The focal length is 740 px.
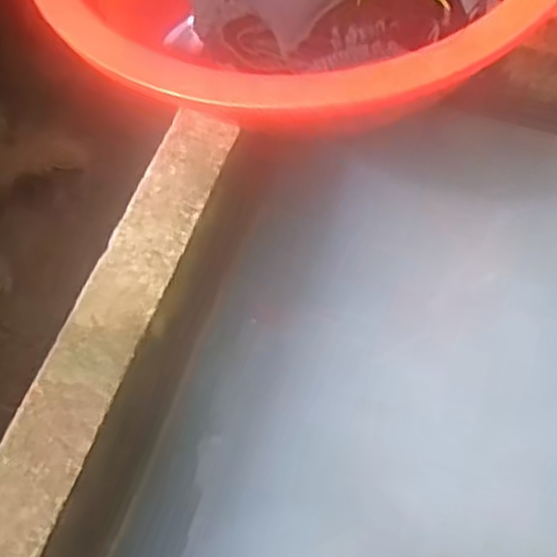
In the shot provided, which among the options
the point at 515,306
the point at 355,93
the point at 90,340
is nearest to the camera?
the point at 355,93

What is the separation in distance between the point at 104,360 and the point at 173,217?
5.32 inches

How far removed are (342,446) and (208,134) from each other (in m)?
0.299

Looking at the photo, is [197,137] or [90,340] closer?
[90,340]

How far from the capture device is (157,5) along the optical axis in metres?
0.732

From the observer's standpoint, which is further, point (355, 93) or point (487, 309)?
point (487, 309)

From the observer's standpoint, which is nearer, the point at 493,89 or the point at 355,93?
the point at 355,93

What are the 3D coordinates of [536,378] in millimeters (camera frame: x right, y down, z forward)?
(233, 90, 640)

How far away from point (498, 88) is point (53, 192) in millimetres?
1113

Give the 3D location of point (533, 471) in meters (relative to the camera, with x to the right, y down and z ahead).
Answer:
(0.217, 0.164, 0.602)

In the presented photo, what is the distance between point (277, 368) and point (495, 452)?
206 mm

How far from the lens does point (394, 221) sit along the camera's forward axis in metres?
0.700

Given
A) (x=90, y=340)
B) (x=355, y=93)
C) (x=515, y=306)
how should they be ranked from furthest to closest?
1. (x=515, y=306)
2. (x=90, y=340)
3. (x=355, y=93)

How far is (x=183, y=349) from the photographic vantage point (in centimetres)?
66.4

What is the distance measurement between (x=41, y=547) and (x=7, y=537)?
2.5cm

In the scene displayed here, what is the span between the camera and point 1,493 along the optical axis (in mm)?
549

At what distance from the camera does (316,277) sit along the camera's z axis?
0.685m

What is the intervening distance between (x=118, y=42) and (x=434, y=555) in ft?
1.603

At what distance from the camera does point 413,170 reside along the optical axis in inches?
29.14

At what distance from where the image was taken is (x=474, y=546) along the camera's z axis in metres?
0.584

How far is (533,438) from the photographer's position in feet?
2.021

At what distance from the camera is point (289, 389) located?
65.9cm

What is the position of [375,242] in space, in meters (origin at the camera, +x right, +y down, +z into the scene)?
(0.093, -0.034, 0.692)
